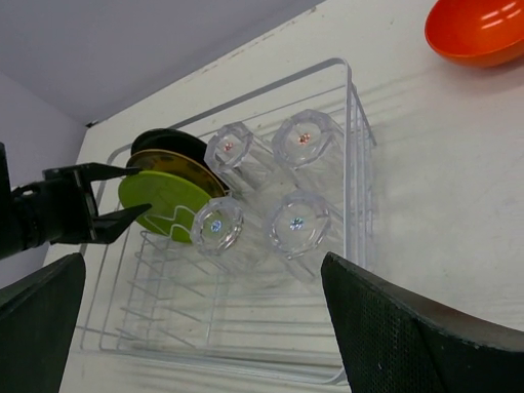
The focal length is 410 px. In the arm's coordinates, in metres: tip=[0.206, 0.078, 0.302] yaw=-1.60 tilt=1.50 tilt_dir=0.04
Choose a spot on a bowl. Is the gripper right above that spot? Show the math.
Bowl: at (481, 16)
Spot straight below the gripper: (437, 369)
Gap right in the image ≈ 0.148 m
Gap up in the image ≈ 0.325 m
Image right, in the arm's axes = (cos(yaw), sin(yaw)) = (cos(-1.60), sin(-1.60)) = (-0.029, -1.000)
Image up, in the arm's axes = (-sin(yaw), cos(yaw)) = (1.000, -0.029)
Move = gap right × image right + gap up × image up = 0.148 × (-0.029, -1.000) + 0.325 × (1.000, -0.029) = (0.321, -0.157) m
New position = tip + move = (0.206, 0.078) + (0.321, -0.157) = (0.527, -0.079) m
Distance to move = √(0.321² + (-0.157)²) = 0.357 m
Lined up (within 0.02 m)? 0.357 ≥ 0.02, so no
